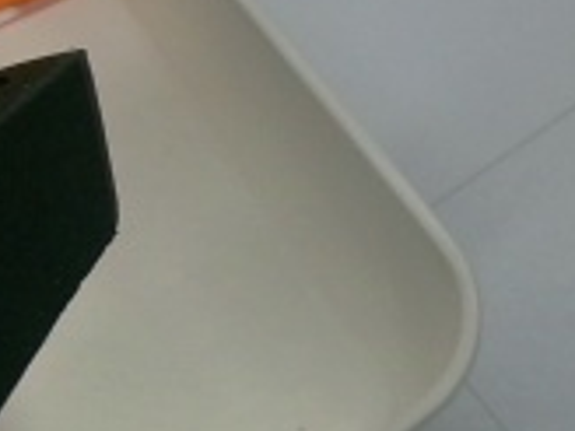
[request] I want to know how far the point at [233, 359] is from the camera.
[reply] ~22.1 centimetres
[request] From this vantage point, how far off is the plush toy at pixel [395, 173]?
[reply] Not in this picture
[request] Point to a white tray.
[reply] [433, 250]
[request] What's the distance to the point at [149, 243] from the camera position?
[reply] ~23.7 centimetres
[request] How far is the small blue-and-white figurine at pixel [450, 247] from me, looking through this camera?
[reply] Not in the image
